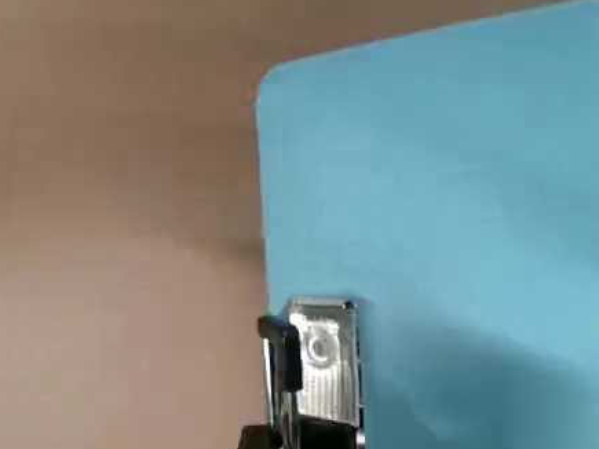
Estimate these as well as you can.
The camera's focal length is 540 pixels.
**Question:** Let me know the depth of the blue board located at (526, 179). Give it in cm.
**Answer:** About 11.6 centimetres from the camera.

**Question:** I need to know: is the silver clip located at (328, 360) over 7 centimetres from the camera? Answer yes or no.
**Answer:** yes

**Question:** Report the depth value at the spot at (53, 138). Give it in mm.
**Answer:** Approximately 250 millimetres.

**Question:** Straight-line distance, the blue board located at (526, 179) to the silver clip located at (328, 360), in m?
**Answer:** Estimated: 0.063 metres.

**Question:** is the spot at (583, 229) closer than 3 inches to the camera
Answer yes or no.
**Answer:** no

